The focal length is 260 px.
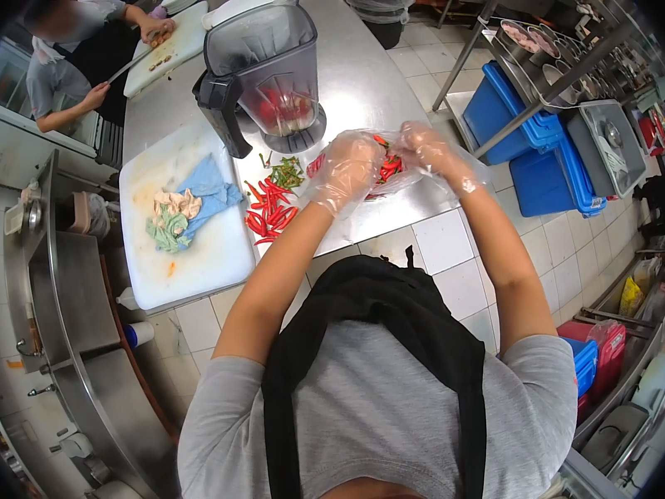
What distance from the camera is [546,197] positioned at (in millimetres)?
1140

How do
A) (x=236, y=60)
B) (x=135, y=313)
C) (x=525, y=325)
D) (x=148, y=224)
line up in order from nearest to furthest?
1. (x=525, y=325)
2. (x=236, y=60)
3. (x=148, y=224)
4. (x=135, y=313)

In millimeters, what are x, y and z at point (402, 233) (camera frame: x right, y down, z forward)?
(373, -86, 1334)

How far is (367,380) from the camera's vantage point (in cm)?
22.6

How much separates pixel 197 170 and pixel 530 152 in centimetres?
159.1

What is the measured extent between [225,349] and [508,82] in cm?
120.3

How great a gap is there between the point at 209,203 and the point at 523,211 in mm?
1700

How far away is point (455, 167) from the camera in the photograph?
33.7cm

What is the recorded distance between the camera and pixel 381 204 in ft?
1.60

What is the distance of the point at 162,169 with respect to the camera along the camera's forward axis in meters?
0.48

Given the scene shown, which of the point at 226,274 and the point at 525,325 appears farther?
the point at 226,274

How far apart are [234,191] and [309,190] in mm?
197

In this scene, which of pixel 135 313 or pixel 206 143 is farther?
pixel 135 313

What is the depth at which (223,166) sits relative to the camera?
1.551ft

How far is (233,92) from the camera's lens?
24.6cm

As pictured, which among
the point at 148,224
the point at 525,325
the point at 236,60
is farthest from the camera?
the point at 148,224

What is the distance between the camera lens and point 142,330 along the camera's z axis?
50.82 inches

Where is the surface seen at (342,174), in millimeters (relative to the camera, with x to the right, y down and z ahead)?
(14, -108, 354)

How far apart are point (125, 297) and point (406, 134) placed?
1.77 metres

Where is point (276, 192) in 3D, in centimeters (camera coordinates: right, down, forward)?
(-10.8, -11.0, 47.9)

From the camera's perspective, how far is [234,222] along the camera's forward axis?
472 millimetres

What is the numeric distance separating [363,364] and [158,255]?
49.6 cm
